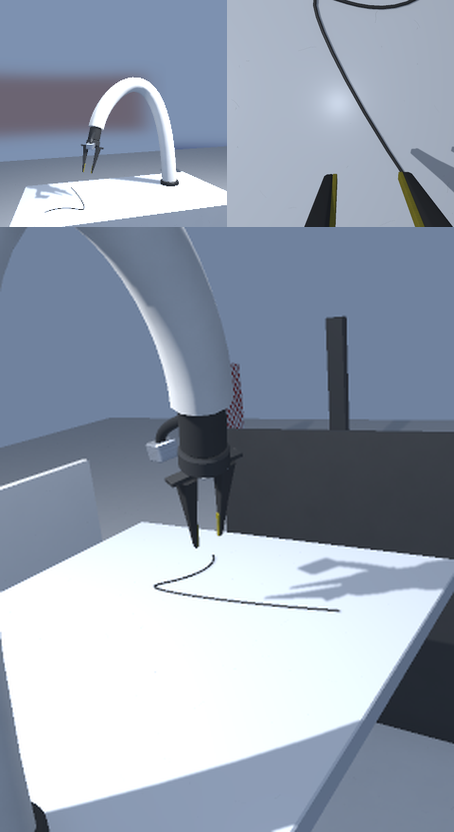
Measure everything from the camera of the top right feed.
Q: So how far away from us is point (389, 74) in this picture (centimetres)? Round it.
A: That's 22 cm.
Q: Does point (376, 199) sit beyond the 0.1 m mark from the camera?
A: yep
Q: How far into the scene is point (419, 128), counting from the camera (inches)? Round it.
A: About 9 in from the camera.
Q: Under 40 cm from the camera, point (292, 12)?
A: yep
